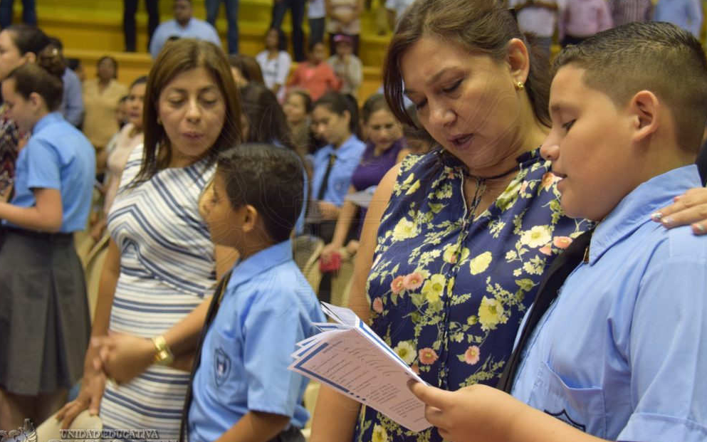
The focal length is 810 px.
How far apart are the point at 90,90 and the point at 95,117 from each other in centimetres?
26

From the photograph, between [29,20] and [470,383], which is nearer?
[470,383]

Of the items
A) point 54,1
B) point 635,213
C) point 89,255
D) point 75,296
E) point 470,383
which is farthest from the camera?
point 54,1

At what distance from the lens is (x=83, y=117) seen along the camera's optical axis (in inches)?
247

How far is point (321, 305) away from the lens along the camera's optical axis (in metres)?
1.06

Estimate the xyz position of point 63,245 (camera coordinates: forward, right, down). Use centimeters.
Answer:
(273, -98, 8)

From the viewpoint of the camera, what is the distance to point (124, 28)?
7671mm

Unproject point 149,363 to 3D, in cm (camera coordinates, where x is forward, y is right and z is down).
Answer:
(159, -40, 28)

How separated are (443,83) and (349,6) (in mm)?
5700

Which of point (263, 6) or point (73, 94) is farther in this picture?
point (263, 6)

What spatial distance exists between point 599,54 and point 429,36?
243 millimetres

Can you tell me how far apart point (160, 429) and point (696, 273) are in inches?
46.5

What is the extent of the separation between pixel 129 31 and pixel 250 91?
6.06 meters

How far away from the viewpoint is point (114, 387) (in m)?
1.66

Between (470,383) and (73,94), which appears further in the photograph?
(73,94)

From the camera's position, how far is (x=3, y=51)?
3078 mm

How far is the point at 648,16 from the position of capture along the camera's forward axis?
795 centimetres

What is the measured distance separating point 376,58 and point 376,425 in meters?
1.09

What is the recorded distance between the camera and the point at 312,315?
142cm

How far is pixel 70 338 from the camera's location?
2.71 metres

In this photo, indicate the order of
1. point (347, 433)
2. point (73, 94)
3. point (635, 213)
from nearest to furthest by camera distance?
point (635, 213) → point (347, 433) → point (73, 94)

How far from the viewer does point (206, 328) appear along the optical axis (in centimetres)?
154

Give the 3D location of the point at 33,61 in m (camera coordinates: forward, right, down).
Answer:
(2.96, -1.17, -0.58)
